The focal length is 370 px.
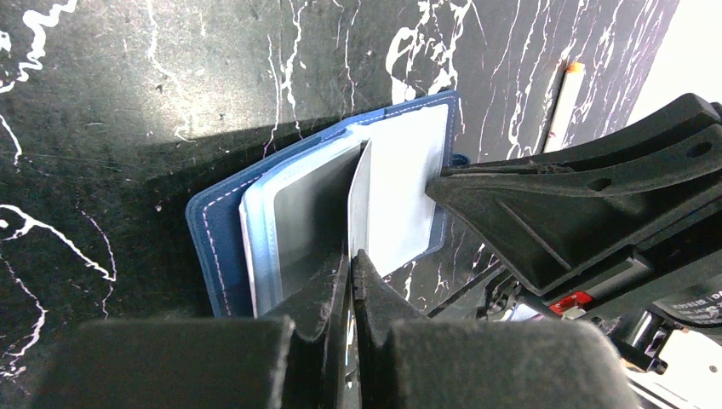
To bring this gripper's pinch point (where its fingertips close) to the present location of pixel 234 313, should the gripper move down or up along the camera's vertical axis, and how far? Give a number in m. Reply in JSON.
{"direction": "down", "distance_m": 0.022}

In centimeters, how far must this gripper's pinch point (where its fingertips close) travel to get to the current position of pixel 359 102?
6.3

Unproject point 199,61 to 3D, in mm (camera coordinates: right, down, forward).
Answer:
(-45, -43, 107)

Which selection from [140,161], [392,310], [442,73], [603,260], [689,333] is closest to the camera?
[392,310]

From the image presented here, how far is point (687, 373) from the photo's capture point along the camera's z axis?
33.9cm

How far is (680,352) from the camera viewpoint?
0.344m

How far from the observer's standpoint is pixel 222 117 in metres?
0.118

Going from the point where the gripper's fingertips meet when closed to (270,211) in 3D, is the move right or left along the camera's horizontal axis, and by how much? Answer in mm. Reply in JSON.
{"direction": "left", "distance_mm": 25}

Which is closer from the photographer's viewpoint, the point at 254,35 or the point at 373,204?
the point at 254,35

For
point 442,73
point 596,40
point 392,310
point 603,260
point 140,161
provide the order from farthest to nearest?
point 596,40 → point 442,73 → point 603,260 → point 140,161 → point 392,310

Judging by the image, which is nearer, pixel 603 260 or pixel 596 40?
pixel 603 260

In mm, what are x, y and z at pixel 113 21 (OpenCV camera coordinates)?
(-59, -46, 89)

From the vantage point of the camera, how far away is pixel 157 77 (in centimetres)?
10.1

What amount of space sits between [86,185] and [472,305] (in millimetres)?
364

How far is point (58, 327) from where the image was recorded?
0.110 metres

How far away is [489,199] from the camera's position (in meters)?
0.187

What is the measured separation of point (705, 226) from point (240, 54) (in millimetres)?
182

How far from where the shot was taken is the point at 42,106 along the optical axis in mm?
87

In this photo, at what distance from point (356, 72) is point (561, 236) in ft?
0.408

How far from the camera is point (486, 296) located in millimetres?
403

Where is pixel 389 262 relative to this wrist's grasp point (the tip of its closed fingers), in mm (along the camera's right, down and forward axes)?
(22, 13, 59)

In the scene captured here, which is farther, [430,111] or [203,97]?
[430,111]

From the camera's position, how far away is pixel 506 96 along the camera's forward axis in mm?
245

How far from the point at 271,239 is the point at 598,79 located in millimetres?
394

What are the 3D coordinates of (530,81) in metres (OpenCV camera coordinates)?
(0.126, -0.091, 0.261)

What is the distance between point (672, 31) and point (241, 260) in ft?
2.144
